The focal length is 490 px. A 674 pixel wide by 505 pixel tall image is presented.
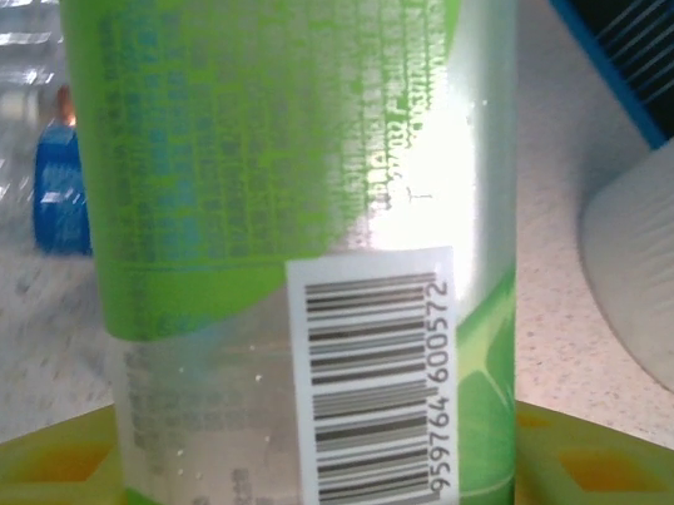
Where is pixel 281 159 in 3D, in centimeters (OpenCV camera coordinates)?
(-0.6, -1.0, 5.0)

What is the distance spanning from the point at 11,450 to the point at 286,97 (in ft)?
0.202

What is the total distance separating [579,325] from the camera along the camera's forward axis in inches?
15.37

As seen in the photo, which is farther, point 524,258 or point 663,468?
point 524,258

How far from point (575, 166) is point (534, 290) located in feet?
0.577

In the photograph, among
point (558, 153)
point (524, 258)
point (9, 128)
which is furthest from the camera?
point (558, 153)

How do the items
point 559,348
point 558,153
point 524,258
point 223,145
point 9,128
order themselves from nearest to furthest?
point 223,145 < point 9,128 < point 559,348 < point 524,258 < point 558,153

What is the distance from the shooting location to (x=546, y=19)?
1.989 feet

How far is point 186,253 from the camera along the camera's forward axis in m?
0.050

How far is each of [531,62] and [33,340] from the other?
1.783 ft

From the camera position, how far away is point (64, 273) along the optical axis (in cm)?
24.5

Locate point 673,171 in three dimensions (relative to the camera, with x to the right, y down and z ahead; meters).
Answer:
(0.252, -0.061, 0.365)

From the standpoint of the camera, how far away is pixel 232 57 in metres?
0.049

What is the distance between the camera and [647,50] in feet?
2.010

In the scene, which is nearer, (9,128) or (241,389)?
(241,389)

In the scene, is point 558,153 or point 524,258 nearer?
point 524,258

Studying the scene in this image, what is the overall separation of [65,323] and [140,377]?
216 millimetres

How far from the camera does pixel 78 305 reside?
0.242 metres

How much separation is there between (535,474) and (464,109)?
5.0 cm

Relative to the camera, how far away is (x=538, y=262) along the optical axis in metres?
0.402

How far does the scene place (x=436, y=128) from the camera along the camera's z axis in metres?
0.053

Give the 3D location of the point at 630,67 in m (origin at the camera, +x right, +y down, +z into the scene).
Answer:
(0.385, -0.243, 0.633)
